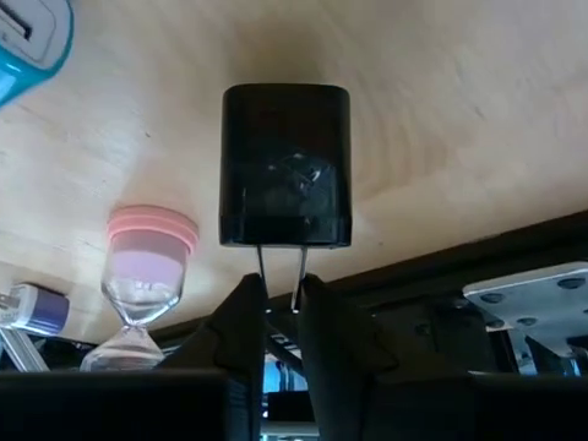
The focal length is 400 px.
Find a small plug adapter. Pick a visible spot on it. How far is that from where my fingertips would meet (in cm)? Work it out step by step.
Where the fingertips would meet: at (281, 291), depth ≈ 10.9 cm
Small plug adapter: at (284, 165), depth ≈ 10.0 cm
Forward = object depth − fingertip depth = 10.0 − 10.9 = -0.9 cm
Right of the fingertips ≈ 0.0 cm
Down from the fingertips ≈ -3.3 cm
Distance = √(forward² + right² + down²) = √((-0.9)² + 0.0² + (-3.3)²) = 3.4 cm
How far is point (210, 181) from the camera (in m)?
0.153
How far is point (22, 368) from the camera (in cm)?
40.4
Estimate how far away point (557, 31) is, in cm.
9.3
